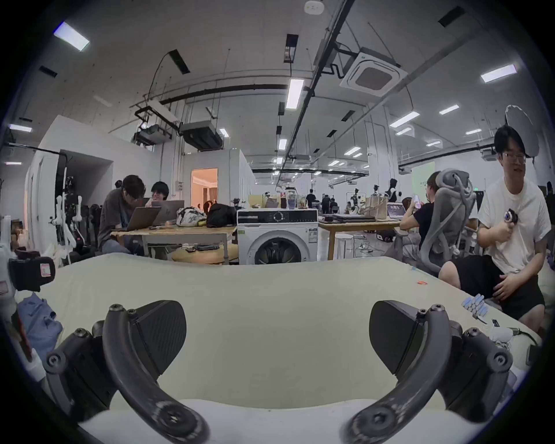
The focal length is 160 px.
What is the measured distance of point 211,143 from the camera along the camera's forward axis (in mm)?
4996

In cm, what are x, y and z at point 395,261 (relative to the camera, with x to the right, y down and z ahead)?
(66.7, 22.3, 75.6)

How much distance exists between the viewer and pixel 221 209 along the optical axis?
1106 mm

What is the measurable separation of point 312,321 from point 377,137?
23.024 feet

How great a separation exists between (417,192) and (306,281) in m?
5.023

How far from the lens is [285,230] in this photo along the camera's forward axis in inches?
45.23

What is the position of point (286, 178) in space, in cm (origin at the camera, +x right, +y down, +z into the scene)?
(45.4, -214.4, 790.8)

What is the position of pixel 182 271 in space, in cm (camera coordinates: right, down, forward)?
(-48.0, 24.7, 71.8)

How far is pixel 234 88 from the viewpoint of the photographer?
286.4 centimetres

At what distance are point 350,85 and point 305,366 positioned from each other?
3.826 meters

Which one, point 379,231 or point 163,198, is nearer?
point 163,198

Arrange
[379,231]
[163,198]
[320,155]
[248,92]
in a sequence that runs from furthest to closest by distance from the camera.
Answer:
[320,155], [248,92], [379,231], [163,198]

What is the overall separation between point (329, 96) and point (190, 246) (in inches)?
260.48

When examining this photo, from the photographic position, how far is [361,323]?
1.122 ft

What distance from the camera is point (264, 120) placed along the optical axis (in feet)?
22.250

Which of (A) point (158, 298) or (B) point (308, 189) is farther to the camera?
(B) point (308, 189)

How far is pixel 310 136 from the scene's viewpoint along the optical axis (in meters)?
8.007

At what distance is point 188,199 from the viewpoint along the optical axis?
18.414 ft

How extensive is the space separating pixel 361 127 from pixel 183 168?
24.600 feet

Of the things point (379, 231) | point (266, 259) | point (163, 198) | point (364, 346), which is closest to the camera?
point (364, 346)

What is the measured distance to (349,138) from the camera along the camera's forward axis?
22.104 feet

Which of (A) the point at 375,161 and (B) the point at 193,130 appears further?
(A) the point at 375,161

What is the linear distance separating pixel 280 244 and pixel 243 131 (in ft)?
26.485
